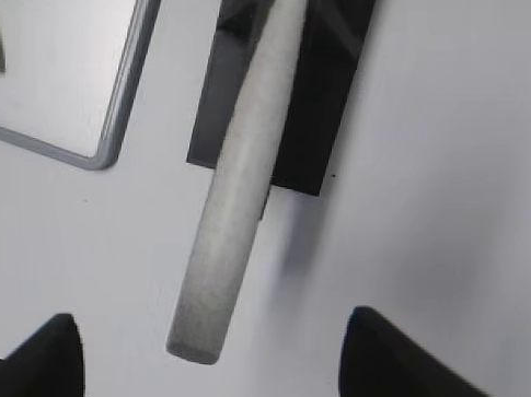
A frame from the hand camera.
Input: What is the lateral distance, with direction, from the gripper tips to the handle at (240,188)? Answer in cm.
Output: Right by 0.9 cm
Input: How far past the fingertips, in the pointing direction, is the handle at (240,188)? Answer in cm.
Output: 5.6 cm
Input: Do the fingers need to come up or go down in the wrist cam's view to aim at the handle at (240,188)?
Output: Up
